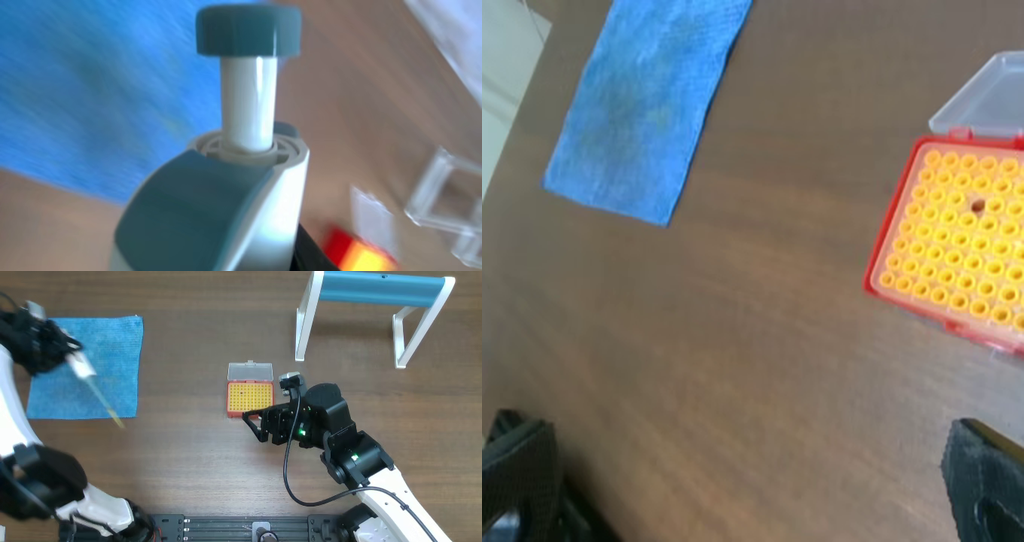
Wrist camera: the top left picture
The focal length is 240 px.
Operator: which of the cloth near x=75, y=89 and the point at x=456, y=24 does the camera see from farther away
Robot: the point at x=456, y=24
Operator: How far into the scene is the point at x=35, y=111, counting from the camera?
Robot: ~0.233 meters
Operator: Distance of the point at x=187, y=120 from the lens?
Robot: ~0.302 meters
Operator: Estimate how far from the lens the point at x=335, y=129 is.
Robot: ~0.427 meters
